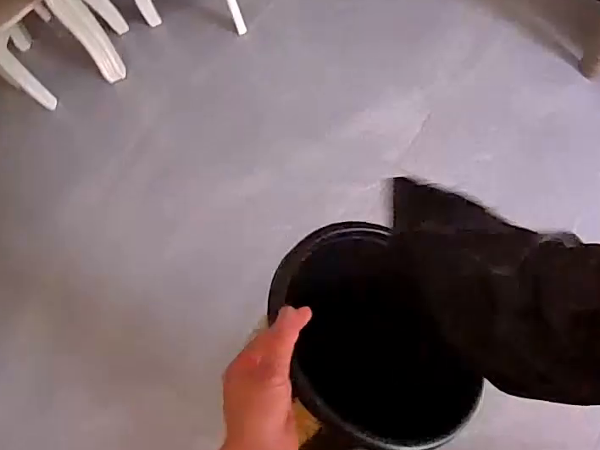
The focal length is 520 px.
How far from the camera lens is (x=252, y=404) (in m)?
0.364

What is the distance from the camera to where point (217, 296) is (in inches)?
53.75

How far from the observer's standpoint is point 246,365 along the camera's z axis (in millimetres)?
395

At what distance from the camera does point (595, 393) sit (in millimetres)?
329

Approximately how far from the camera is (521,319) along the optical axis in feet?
1.165

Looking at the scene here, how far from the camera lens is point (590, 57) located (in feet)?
4.427

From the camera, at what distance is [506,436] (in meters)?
1.231

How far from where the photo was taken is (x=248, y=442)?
1.134 ft

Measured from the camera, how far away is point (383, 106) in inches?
59.94
